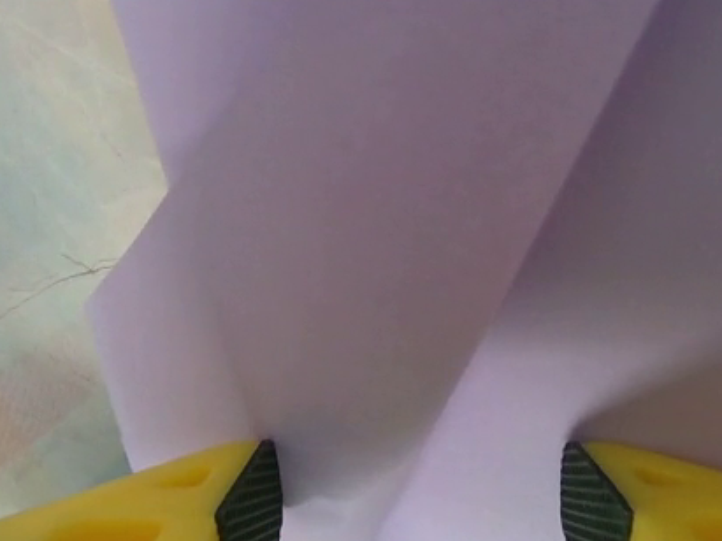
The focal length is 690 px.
What distance separates the spot at pixel [390, 352] from the camera? Roughly is fine. Use a full sentence.
In this image, the depth of the spot at pixel [390, 352] is roughly 9 cm.
What's farther from the viewpoint: the spot at pixel [201, 250] or the spot at pixel [95, 357]? Use a full sentence.
Of the spot at pixel [201, 250] and the spot at pixel [95, 357], the one farther from the camera is the spot at pixel [95, 357].
what's the real distance the creased paper at [438, 143] to the spot at pixel [390, 352]
Roughly is fine. Use a full sentence.
The distance of the creased paper at [438, 143] from the spot at pixel [390, 352] is about 3 cm.
the creased paper at [438, 143] further than 3 cm from cam
yes
how far is the spot at pixel [620, 311] from the spot at pixel [95, 357] in real life
Roughly is fine. Use a full sentence.
The segment joining the spot at pixel [95, 357] and the spot at pixel [620, 311] has a length of 12 cm.
Work out how far the spot at pixel [201, 250] is from the spot at pixel [41, 461]. Roughly is fine. Use a full sentence.
From the spot at pixel [201, 250] to the spot at pixel [41, 461] it is 16 cm.
Compute the depth of the spot at pixel [278, 239] in camera coordinates. Roughly is fine. Use a full sentence.
The spot at pixel [278, 239] is at a depth of 9 cm.
